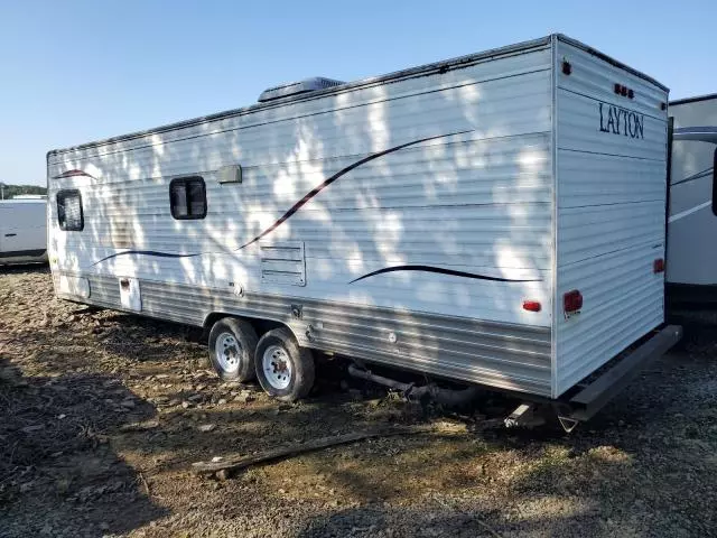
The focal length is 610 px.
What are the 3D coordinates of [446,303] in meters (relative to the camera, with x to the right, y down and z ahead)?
(0.67, 0.26, 4.64)

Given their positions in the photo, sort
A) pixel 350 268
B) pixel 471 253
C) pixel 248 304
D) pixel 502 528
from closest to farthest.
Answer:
pixel 502 528 → pixel 471 253 → pixel 350 268 → pixel 248 304

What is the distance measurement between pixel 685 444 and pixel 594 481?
1085mm

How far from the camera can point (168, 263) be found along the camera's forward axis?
7199 millimetres

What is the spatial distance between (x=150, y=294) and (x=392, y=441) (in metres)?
3.93

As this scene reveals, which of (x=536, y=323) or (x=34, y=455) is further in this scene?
(x=34, y=455)

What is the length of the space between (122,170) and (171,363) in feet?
8.26

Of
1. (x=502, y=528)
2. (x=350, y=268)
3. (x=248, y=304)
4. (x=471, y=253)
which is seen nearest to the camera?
(x=502, y=528)

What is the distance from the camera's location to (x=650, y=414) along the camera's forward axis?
552cm

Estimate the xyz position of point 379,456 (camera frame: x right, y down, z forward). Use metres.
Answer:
(0.16, 1.49, 4.85)

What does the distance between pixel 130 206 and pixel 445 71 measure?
4760 millimetres

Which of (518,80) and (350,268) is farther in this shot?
(350,268)

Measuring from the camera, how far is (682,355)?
7477 millimetres

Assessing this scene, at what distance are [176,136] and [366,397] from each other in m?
3.57

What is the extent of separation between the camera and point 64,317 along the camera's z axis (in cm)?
1016

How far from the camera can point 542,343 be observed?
4125mm

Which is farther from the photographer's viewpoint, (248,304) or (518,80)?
(248,304)

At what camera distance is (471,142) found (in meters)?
4.34

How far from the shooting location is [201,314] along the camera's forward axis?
694 cm

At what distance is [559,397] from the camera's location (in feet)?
14.2

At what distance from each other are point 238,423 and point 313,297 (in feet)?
4.55

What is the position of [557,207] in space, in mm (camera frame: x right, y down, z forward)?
(1292, -397, 3973)

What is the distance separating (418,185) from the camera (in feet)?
15.4
